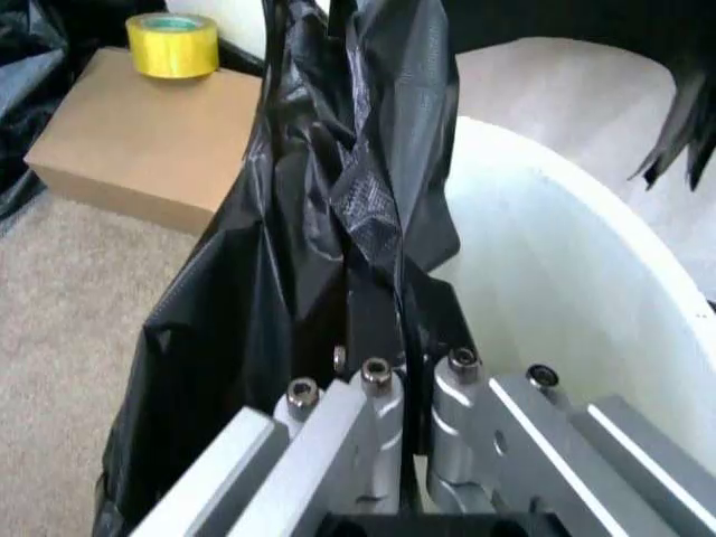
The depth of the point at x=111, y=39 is 576 mm.
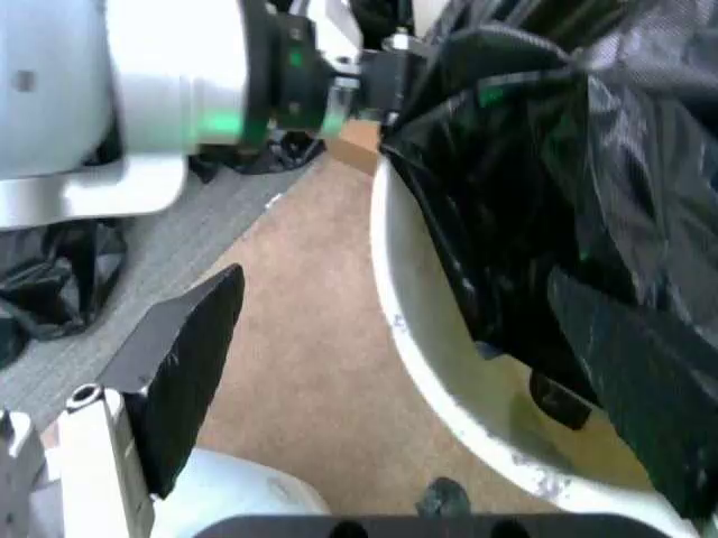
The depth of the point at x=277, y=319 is 649 mm.
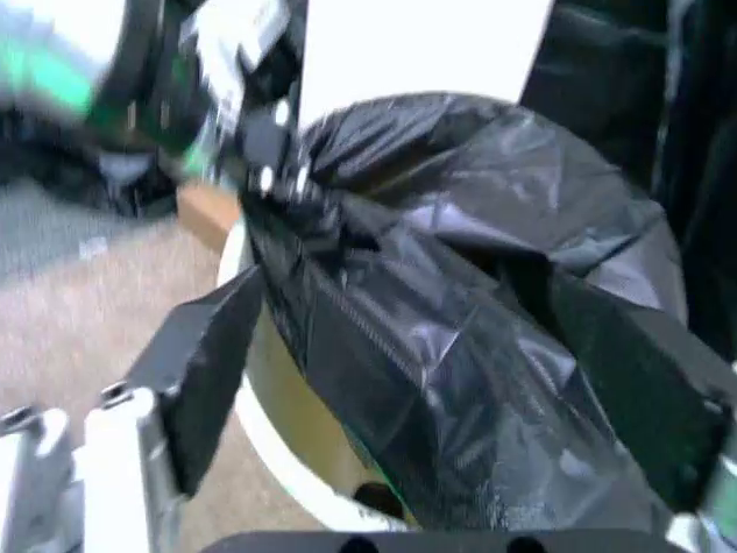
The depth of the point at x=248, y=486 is 490 mm.
